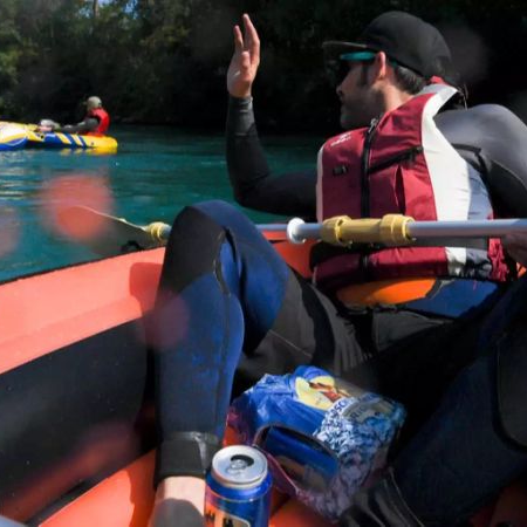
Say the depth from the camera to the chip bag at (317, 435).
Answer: 1.41m
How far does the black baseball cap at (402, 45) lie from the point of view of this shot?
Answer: 1.85m
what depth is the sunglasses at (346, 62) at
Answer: 1.90m
